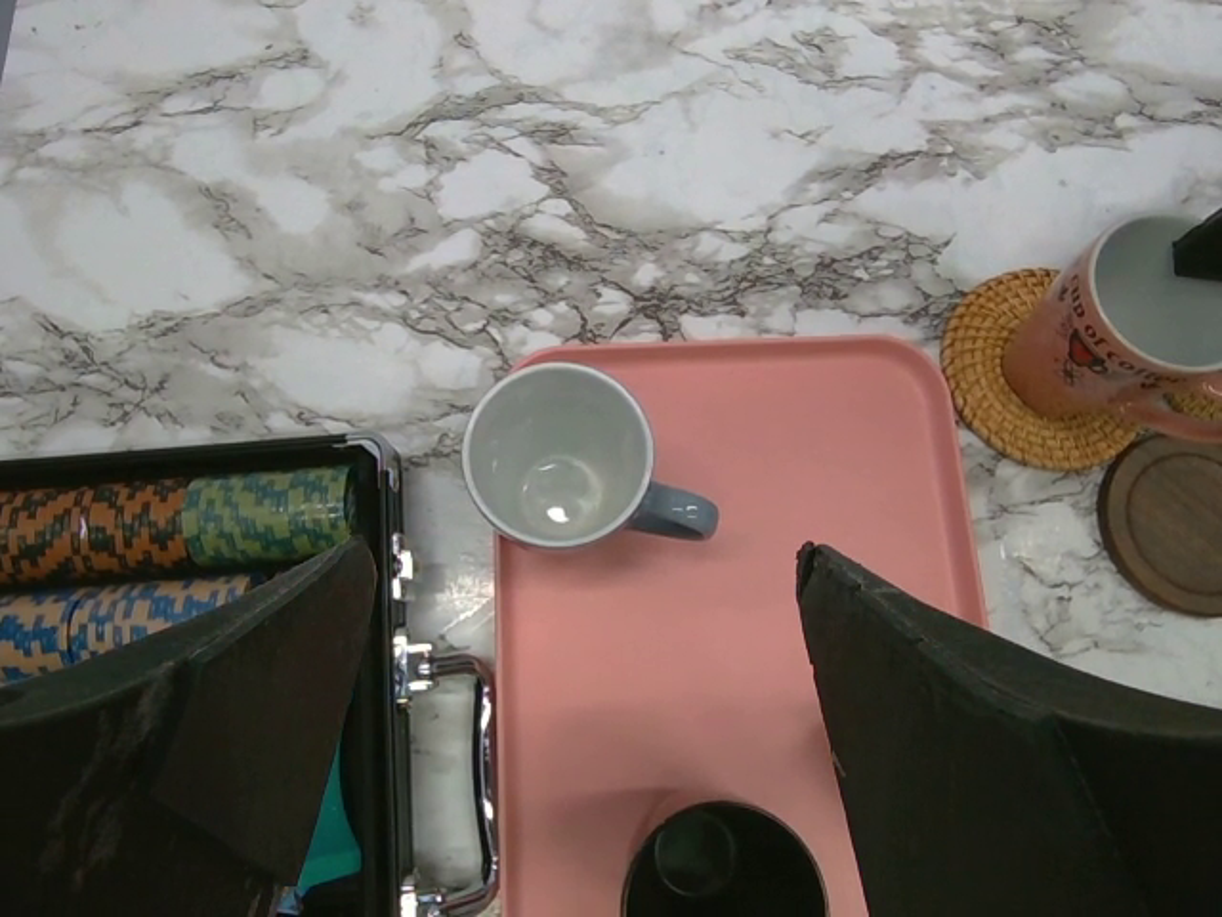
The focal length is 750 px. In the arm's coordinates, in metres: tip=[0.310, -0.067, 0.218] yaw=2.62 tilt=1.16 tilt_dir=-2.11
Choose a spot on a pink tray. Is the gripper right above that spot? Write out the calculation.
Pink tray: at (655, 679)
Where the gripper would land: (589, 631)
Error right in the image ≈ 0.029 m
Error up in the image ≈ -0.021 m
Image right, in the arm's axes = (cos(yaw), sin(yaw)) = (cos(2.62), sin(2.62)) = (-0.867, 0.498)
Image up, in the arm's axes = (-sin(yaw), cos(yaw)) = (-0.498, -0.867)
Move = error right × image right + error up × image up = 0.029 × (-0.867, 0.498) + (-0.021) × (-0.498, -0.867) = (-0.015, 0.033) m
Target = tip + move = (0.310, -0.067) + (-0.015, 0.033) = (0.295, -0.034) m
Length of the move = √((-0.015)² + 0.033²) = 0.036 m
Lined up (within 0.02 m)? 0.036 ≥ 0.02, so no
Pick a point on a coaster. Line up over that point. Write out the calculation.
Coaster: at (1159, 495)
Where the gripper would land: (589, 631)
Error right in the image ≈ 0.275 m
Error up in the image ≈ 0.063 m
Image right, in the arm's axes = (cos(yaw), sin(yaw)) = (cos(2.62), sin(2.62)) = (-0.867, 0.498)
Image up, in the arm's axes = (-sin(yaw), cos(yaw)) = (-0.498, -0.867)
Move = error right × image right + error up × image up = 0.275 × (-0.867, 0.498) + 0.063 × (-0.498, -0.867) = (-0.270, 0.082) m
Target = tip + move = (0.310, -0.067) + (-0.270, 0.082) = (0.040, 0.015) m
Length of the move = √((-0.270)² + 0.082²) = 0.282 m
Lined up before moving (within 0.02 m)? 0.282 ≥ 0.02, so no
